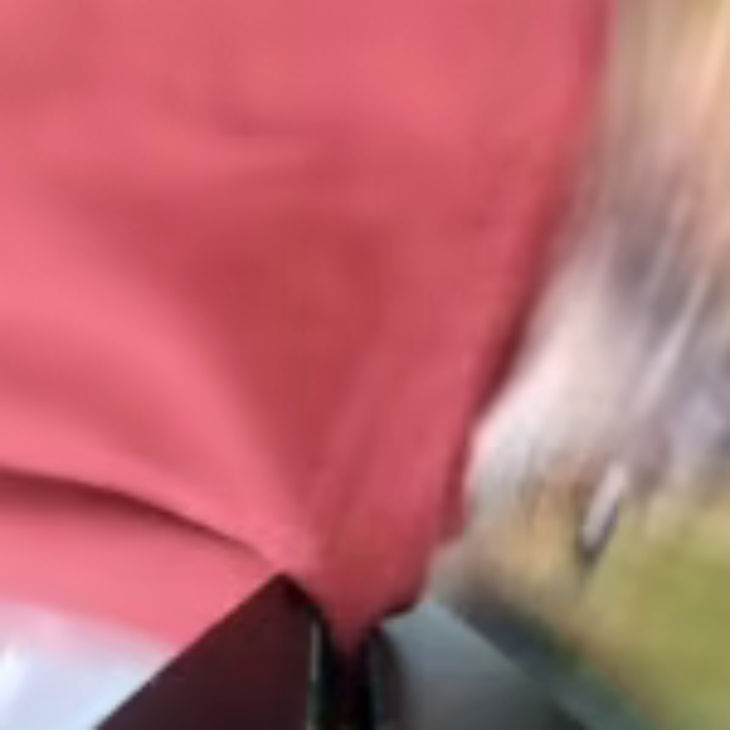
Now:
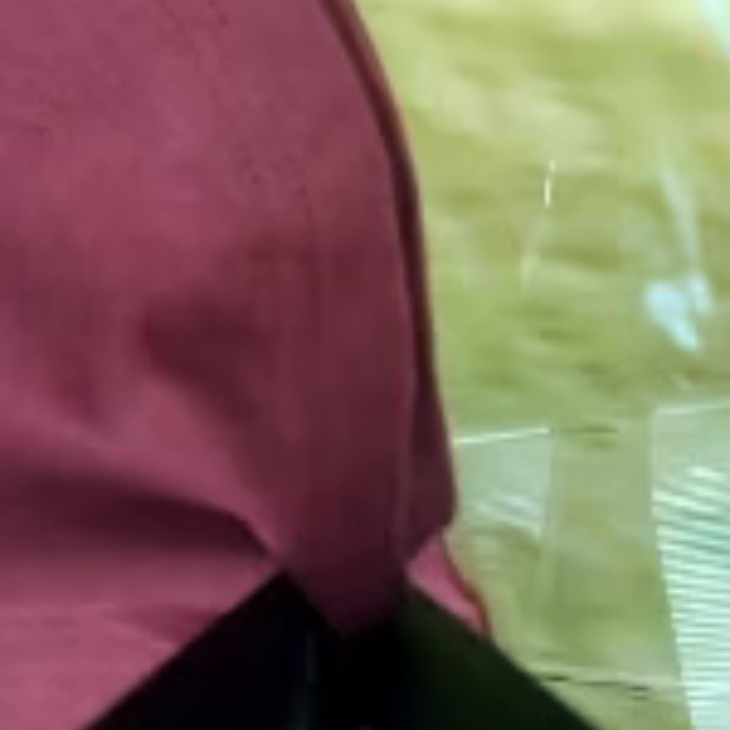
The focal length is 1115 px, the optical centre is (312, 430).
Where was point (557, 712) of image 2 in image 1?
on the gripper
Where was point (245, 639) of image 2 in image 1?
on the gripper
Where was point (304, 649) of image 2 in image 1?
on the gripper
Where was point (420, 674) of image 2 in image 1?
on the gripper
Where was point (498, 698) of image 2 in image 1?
on the gripper
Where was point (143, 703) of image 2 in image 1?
on the gripper
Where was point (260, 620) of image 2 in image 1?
on the gripper
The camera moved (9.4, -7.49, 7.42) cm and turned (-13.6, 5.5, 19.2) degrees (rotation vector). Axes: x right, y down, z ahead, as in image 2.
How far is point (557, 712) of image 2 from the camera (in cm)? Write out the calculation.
Same point in image 1: it moves with the camera, so can't triangulate
Depth by eye ≈ 11.2 cm
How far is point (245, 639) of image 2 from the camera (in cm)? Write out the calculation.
Same point in image 1: it moves with the camera, so can't triangulate
Depth by eye ≈ 12.8 cm
